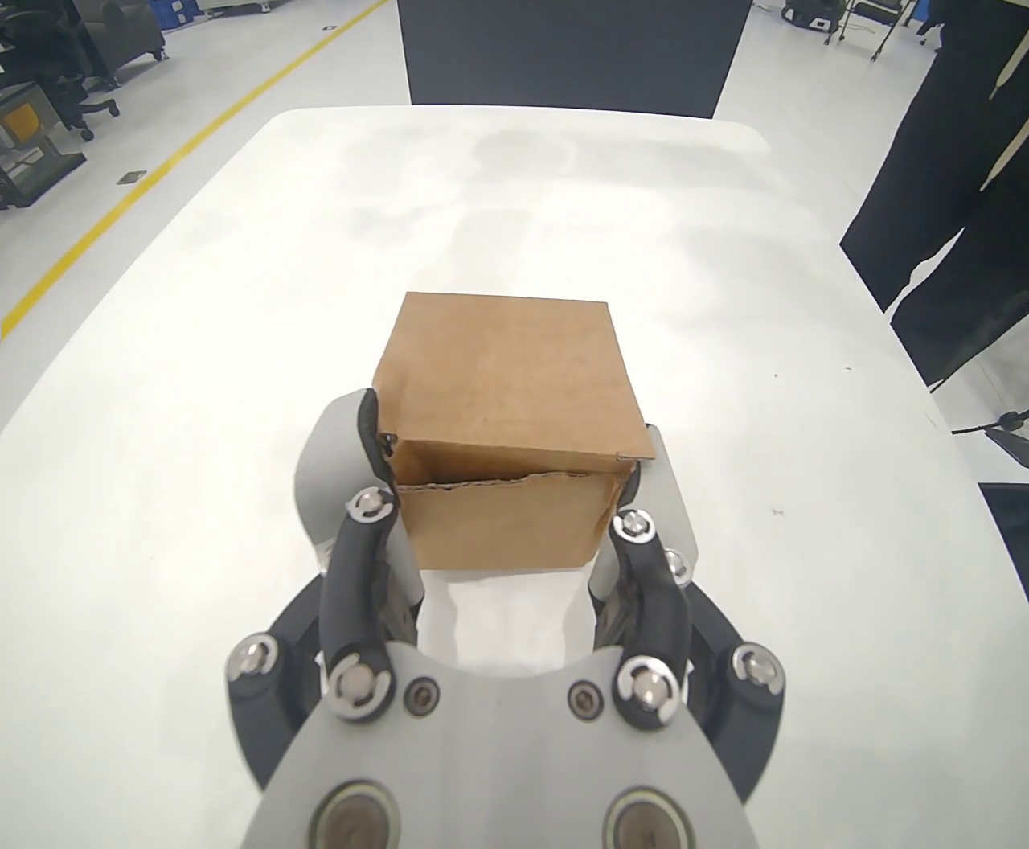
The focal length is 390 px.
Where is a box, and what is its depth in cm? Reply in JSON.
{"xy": [512, 425], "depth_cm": 10.9}
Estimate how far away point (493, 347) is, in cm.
13.4
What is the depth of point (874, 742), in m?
0.14
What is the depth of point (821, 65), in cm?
299.3
